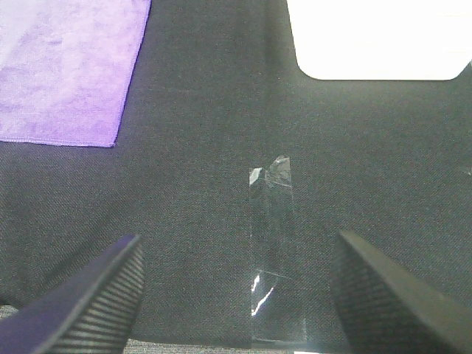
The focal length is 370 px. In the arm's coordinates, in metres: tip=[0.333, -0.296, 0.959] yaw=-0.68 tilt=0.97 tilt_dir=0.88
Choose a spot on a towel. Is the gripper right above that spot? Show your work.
Towel: pixel (67, 70)
Where the gripper would land: below the image
Offset right in the image ≈ -0.202 m
Offset up in the image ≈ 0.325 m
Image right, in the arm's axes = (cos(yaw), sin(yaw)) = (cos(-0.68), sin(-0.68)) = (0.778, -0.629)
Image up, in the arm's axes = (-sin(yaw), cos(yaw)) = (0.629, 0.778)
Move = offset right · image right + offset up · image up = -0.202 · (0.778, -0.629) + 0.325 · (0.629, 0.778) = (0.047, 0.380) m
Target = tip + move = (0.333, -0.296) + (0.047, 0.380) = (0.380, 0.084) m
Distance to move = √(0.047² + 0.380²) = 0.383 m
Lined up (within 0.02 m)? 0.383 ≥ 0.02, so no
